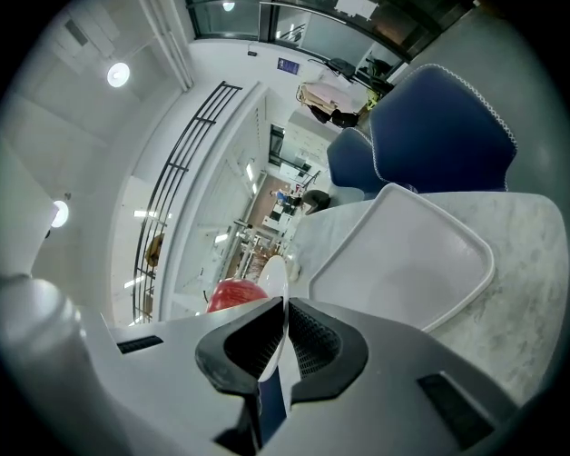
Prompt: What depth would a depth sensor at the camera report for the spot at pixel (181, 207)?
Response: Roughly 2.18 m.

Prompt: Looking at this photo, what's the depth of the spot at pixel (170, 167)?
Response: Roughly 2.20 m.

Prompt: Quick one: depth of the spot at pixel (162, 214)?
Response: Roughly 2.03 m.

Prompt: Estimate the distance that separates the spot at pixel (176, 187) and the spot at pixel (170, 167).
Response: Roughly 0.59 m.

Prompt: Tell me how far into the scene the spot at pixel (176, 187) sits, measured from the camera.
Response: Roughly 2.11 m.

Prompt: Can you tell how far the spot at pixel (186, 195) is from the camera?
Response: Roughly 2.19 m.

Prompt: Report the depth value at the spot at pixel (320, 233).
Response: Roughly 0.48 m.

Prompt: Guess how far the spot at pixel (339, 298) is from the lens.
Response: Roughly 0.25 m.

